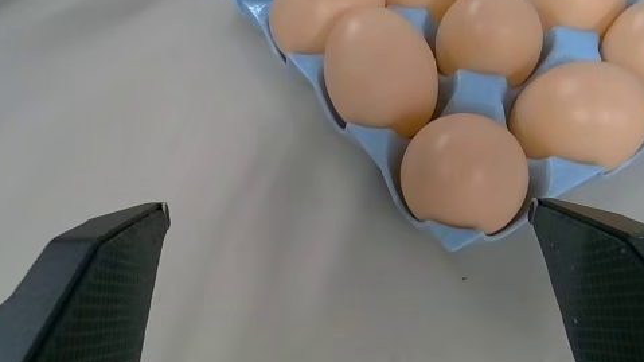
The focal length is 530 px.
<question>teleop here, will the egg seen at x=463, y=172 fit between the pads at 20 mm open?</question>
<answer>no</answer>
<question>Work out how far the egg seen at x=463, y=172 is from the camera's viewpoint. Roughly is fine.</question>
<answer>16 cm</answer>
